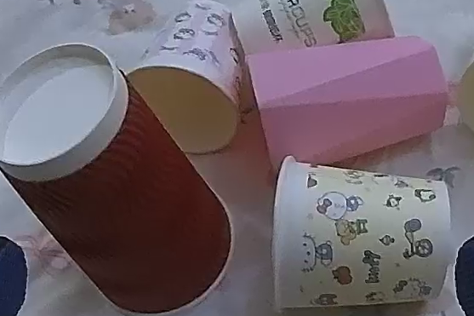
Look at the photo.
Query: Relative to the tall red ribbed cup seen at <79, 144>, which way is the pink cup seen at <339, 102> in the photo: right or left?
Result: Right.
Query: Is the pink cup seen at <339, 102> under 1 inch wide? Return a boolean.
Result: False
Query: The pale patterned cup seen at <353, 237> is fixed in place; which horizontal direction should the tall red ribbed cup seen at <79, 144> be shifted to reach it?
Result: Right.
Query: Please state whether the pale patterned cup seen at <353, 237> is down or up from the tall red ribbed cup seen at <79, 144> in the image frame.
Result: Down.
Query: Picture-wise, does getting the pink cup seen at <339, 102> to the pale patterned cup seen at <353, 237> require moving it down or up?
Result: Down.
